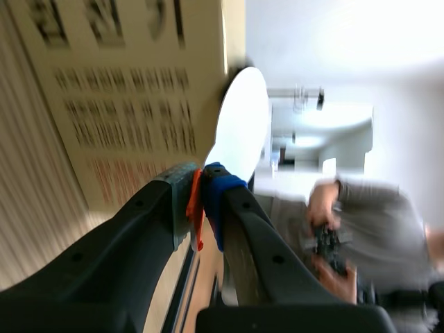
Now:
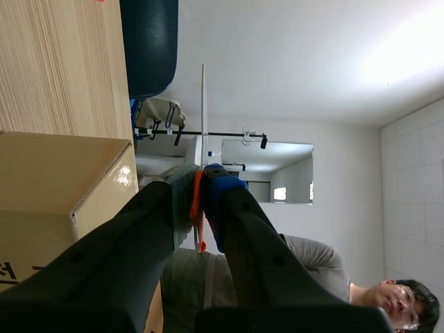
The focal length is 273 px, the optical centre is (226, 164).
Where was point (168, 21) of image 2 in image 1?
out of view
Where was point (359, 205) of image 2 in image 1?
[423, 178]
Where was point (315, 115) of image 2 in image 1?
[375, 78]
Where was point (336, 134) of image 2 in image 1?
[399, 100]
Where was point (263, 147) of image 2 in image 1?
[319, 108]
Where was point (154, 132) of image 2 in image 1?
hidden
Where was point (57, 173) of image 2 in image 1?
out of view
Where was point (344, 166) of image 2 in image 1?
[407, 135]
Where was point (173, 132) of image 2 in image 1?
hidden
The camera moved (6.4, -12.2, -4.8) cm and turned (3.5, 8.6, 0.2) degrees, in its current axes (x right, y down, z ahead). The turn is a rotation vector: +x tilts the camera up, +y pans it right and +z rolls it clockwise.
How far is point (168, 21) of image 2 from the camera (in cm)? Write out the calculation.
In image 1: out of view, so can't triangulate
Depth by eye ≈ 52.3 cm
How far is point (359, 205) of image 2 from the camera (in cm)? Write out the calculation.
In image 1: (423, 178)
Lens distortion: small
With the camera's turn undone = (423, 178) rotated by (-3.5, -8.6, -0.2) degrees = (367, 192)
Disparity in y = 192 - 205 = -13 px
Pixels from centre = 192 - 164 = 28 px
Depth = (focal length · move down - pixels from centre · move ahead) / disparity = (273 · (-12.2) - 28 · (-4.8)) / (-13) = (-3330.6 - (-134.4)) / (-13) = -3196.2 / (-13) = 245.9 cm
